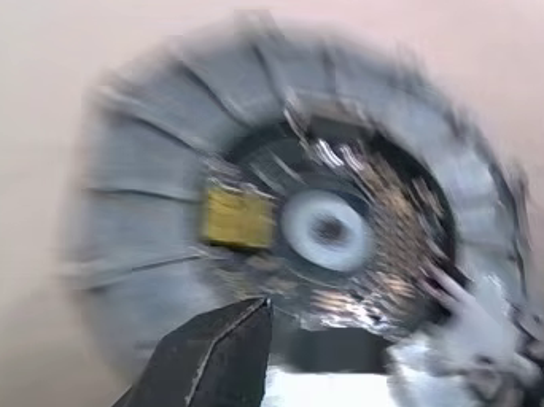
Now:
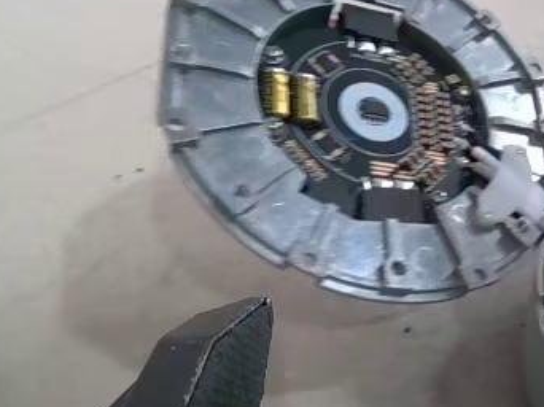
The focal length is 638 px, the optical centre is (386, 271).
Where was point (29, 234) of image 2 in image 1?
out of view
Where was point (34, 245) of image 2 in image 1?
out of view
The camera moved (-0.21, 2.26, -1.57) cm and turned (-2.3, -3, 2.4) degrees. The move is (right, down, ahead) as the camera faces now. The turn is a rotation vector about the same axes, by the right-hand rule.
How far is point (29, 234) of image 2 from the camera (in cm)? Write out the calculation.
Same point in image 1: out of view, so can't triangulate
Estimated depth ~ 17.6 cm
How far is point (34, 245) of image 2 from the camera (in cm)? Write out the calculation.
Same point in image 1: out of view, so can't triangulate
Estimated depth ~ 17.3 cm
